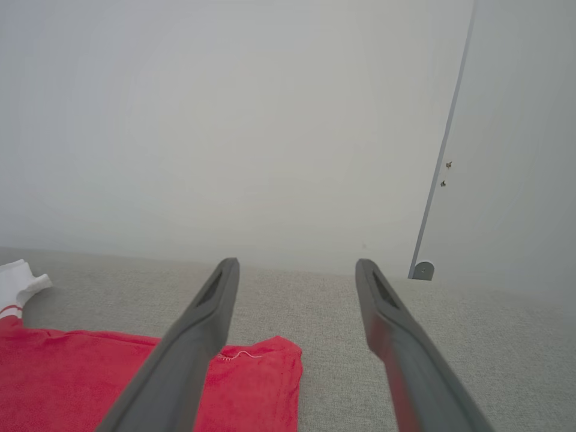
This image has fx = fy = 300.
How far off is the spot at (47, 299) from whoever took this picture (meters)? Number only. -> 0.348
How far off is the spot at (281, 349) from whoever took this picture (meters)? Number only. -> 0.266
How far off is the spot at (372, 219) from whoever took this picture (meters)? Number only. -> 0.574
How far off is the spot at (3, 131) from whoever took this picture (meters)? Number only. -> 0.568
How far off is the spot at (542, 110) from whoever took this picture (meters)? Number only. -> 0.498
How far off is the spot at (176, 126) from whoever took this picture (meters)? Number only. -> 0.531
